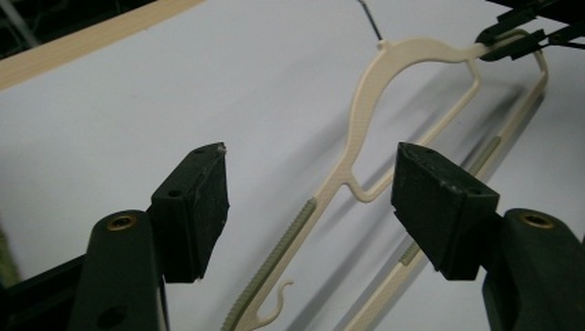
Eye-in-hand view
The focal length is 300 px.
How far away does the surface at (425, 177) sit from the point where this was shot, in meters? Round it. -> Approximately 0.09 m.
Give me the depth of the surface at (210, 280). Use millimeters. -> 203 mm.
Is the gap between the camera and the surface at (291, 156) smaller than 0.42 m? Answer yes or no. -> Yes
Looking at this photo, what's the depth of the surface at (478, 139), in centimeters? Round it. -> The depth is 28 cm.
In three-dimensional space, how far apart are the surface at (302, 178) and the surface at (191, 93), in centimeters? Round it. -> Estimated: 16 cm.
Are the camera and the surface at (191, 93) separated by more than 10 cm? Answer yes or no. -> Yes
